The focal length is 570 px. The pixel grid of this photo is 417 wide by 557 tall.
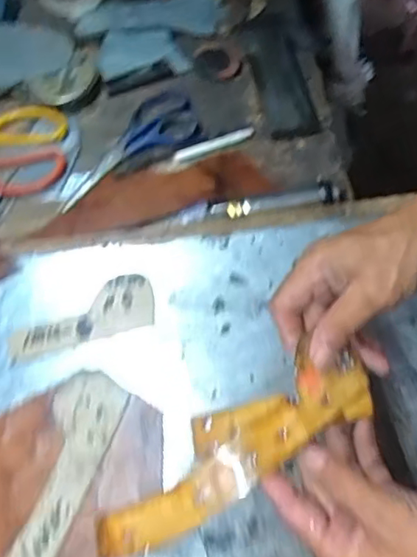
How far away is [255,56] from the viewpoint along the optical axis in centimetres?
63.2

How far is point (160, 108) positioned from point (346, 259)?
326mm

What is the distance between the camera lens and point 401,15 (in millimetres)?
1964

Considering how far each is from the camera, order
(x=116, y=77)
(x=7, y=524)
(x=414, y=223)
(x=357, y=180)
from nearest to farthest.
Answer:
1. (x=414, y=223)
2. (x=7, y=524)
3. (x=116, y=77)
4. (x=357, y=180)

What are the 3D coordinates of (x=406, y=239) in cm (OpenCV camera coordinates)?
(12.8, -2.6, 36.4)

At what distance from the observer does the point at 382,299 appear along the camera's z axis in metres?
0.36

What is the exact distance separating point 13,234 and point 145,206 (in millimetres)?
133

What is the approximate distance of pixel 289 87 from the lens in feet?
1.97

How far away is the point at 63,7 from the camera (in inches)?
27.34

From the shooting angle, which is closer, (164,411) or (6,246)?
(164,411)

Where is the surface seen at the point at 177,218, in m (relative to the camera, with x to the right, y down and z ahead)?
(-0.029, -0.059, 0.551)

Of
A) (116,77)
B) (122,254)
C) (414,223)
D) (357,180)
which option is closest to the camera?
(414,223)

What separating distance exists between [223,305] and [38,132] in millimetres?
291

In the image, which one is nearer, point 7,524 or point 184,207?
point 7,524

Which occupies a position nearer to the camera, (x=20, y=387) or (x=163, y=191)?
(x=20, y=387)

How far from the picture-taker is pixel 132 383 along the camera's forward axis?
0.48 metres

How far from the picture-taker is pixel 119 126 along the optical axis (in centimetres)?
61.6

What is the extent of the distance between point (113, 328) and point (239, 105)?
279 millimetres

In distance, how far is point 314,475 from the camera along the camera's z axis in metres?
0.36

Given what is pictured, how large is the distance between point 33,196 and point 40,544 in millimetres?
315

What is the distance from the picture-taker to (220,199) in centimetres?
55.5

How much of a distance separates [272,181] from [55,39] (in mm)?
313

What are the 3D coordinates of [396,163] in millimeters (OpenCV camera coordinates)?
(563, -343, 1655)
